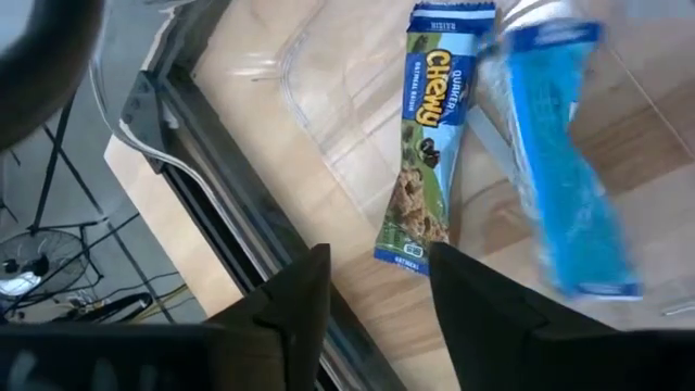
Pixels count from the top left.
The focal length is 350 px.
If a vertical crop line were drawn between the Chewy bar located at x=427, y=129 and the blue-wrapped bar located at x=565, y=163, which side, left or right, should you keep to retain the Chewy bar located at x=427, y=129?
Left

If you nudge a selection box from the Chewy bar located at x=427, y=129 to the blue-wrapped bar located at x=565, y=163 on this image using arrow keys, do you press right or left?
Right

